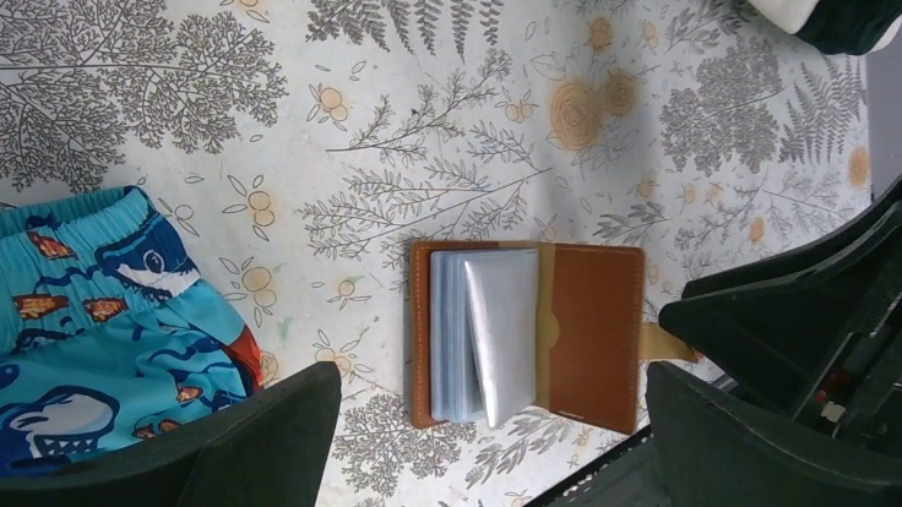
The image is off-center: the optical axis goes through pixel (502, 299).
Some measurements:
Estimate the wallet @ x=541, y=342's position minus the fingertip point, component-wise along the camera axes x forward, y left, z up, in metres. (0.164, -0.025, -0.007)
